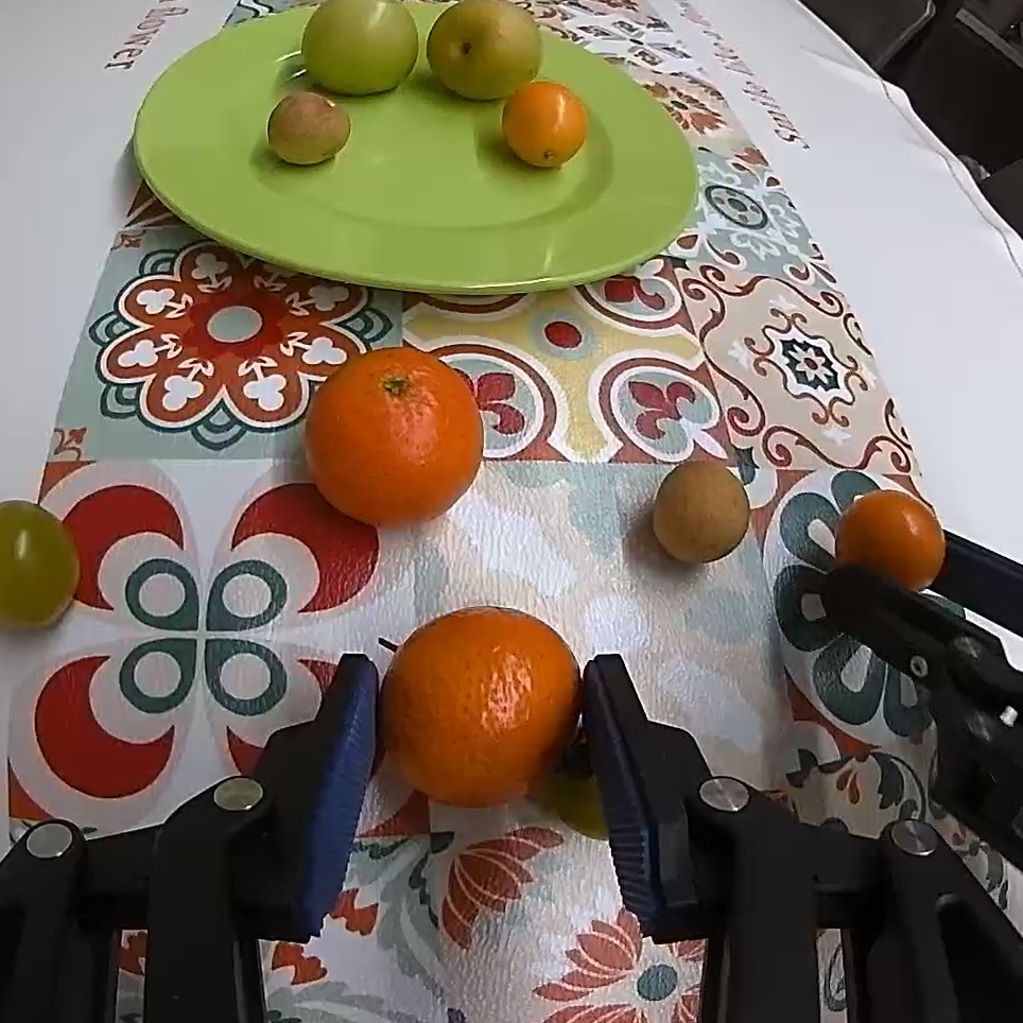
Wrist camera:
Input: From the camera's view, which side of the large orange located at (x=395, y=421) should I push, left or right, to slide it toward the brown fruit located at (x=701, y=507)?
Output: Left.
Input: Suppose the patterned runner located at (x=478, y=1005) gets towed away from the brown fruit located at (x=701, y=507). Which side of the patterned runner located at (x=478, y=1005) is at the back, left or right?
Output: Right.
